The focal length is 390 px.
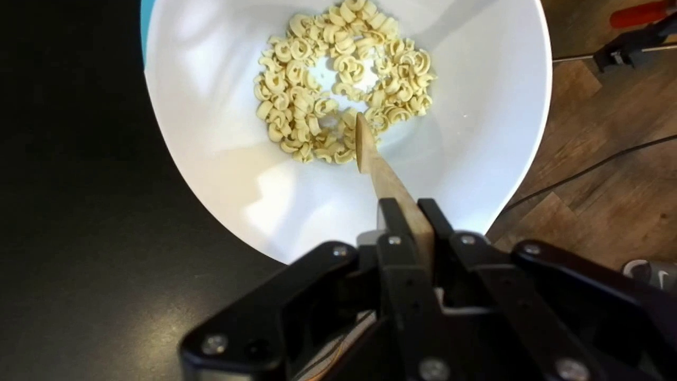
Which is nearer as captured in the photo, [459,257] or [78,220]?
[459,257]

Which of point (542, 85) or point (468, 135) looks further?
point (468, 135)

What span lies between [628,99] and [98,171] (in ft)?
4.751

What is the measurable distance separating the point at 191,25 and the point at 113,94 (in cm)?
19.8

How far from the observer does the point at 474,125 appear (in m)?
0.331

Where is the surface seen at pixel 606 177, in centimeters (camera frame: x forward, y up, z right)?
(130.7, 4.9, 89.3)

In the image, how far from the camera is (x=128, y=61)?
414 millimetres

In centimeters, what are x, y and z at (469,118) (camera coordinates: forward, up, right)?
(33.5, 6.3, 11.1)

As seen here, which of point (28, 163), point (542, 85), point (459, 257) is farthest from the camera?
point (28, 163)

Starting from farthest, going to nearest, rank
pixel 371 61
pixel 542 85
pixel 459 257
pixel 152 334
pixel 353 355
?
pixel 152 334 > pixel 371 61 > pixel 542 85 > pixel 459 257 > pixel 353 355

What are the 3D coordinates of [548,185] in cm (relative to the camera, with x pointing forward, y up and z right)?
(130.4, 2.0, 69.7)

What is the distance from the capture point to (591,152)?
1.275 m

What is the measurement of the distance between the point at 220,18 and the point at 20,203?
0.354 meters

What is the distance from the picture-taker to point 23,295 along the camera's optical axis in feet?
1.609

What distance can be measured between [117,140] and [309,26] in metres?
0.253

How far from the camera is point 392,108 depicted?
1.285 feet

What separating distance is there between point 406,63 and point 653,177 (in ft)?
4.518

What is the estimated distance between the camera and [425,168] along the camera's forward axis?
1.249ft

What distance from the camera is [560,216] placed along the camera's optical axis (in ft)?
4.411

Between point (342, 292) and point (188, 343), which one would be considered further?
point (342, 292)

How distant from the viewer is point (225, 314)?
9.4 centimetres

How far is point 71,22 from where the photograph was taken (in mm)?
402

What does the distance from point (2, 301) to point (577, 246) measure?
1555 mm
